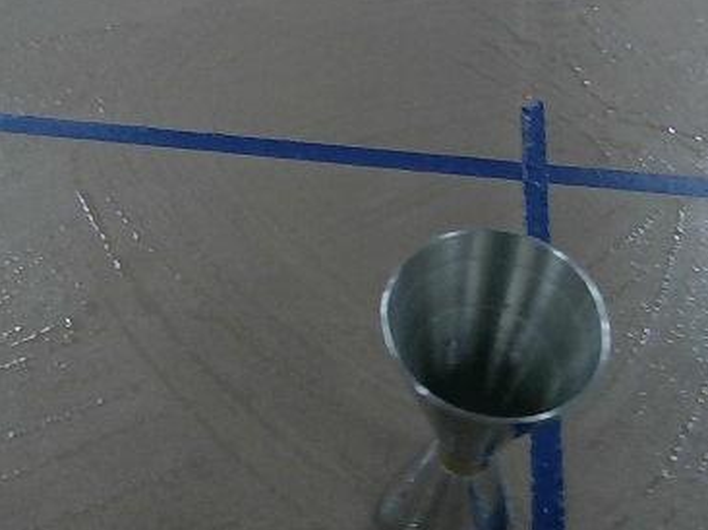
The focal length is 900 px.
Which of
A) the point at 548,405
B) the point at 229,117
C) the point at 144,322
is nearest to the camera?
the point at 548,405

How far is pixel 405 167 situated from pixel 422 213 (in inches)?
1.00

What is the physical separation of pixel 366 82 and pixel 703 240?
0.158 meters

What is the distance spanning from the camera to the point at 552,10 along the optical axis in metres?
0.428

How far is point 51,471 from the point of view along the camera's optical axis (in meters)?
0.293

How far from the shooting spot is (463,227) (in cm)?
35.1

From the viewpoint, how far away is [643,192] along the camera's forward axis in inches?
14.26

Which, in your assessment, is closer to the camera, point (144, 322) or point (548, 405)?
point (548, 405)

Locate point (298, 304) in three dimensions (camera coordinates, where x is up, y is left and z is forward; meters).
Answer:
(-0.014, 0.020, 0.330)

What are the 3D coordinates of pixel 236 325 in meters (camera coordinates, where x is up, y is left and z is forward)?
(-0.021, 0.041, 0.324)

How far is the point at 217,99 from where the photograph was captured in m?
0.390

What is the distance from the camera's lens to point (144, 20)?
1.376 feet

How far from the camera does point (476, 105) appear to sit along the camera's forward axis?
1.281ft

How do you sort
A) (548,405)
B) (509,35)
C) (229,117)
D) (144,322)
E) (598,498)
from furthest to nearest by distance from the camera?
(509,35) → (229,117) → (144,322) → (598,498) → (548,405)

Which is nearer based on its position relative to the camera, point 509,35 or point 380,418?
point 380,418

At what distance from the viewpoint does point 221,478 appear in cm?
29.1

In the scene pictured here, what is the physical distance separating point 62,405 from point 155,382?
1.19 inches

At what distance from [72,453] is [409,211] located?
0.150m

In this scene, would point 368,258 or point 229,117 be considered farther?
point 229,117

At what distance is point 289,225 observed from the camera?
1.151ft

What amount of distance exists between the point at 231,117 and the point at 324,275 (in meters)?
0.092

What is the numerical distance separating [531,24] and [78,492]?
285 mm

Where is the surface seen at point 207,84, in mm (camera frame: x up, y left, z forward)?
(80, 64, 395)
